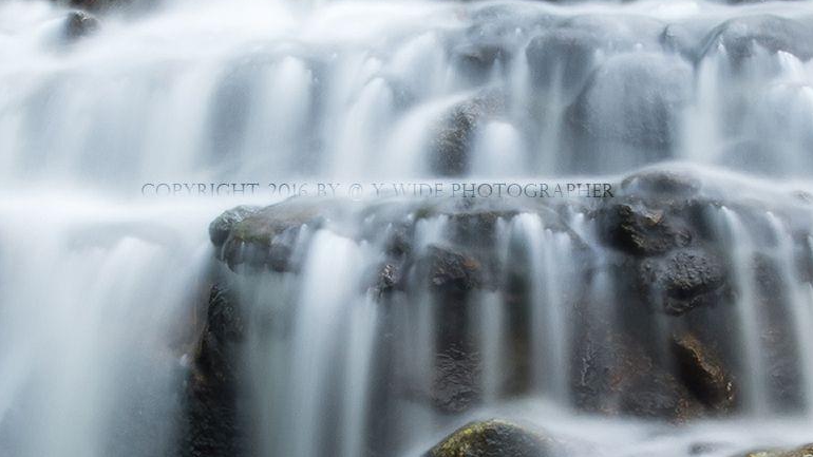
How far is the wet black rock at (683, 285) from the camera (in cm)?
369.5
